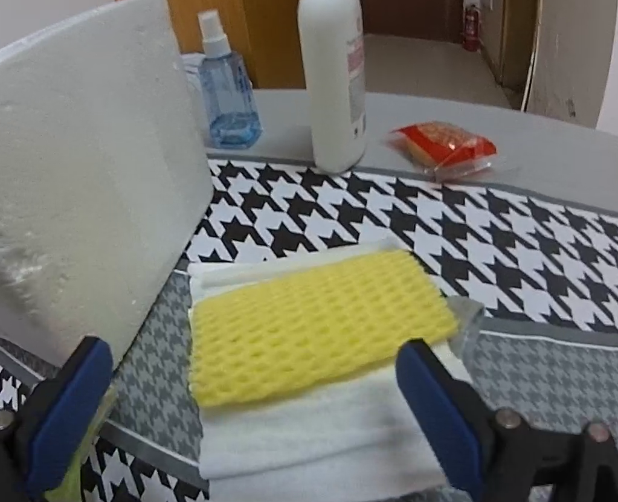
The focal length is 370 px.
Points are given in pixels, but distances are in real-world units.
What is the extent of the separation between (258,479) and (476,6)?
3792 mm

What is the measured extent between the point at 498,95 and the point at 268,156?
2497 mm

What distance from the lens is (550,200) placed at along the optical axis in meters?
0.253

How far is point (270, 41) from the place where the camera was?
1375mm

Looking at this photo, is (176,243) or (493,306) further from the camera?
(176,243)

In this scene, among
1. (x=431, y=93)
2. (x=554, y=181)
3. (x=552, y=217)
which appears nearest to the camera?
(x=552, y=217)

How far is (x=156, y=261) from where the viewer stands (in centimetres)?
20.5

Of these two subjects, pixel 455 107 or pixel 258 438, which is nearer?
pixel 258 438

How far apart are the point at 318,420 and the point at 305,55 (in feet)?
0.724

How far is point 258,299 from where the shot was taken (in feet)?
0.572

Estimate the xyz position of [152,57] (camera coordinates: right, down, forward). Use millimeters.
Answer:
(-83, -107, 170)

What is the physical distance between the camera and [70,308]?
0.451 feet

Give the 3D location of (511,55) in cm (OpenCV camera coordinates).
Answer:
(148.2, -132.2, 204.9)

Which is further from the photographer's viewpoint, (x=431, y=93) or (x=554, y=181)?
(x=431, y=93)

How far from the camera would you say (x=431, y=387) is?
0.092 metres

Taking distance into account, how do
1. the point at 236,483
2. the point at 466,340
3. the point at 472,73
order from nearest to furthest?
the point at 236,483 < the point at 466,340 < the point at 472,73

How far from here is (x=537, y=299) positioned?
19.2 cm

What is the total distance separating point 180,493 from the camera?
0.133 meters

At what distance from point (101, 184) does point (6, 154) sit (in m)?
0.056

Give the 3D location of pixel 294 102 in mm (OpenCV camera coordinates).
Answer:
(-13, -165, 391)

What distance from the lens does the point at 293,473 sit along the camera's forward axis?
127 mm

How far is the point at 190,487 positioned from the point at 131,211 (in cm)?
14.0

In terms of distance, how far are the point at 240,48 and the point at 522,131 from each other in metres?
1.218
